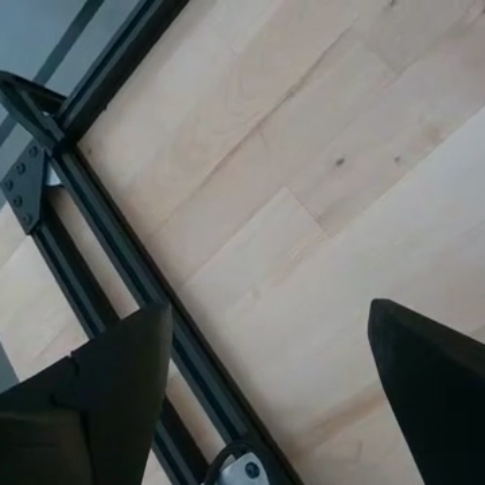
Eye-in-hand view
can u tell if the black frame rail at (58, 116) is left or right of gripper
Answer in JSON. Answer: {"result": "left"}
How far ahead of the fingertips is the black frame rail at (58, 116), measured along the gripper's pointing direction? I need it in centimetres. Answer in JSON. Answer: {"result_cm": 27.9}
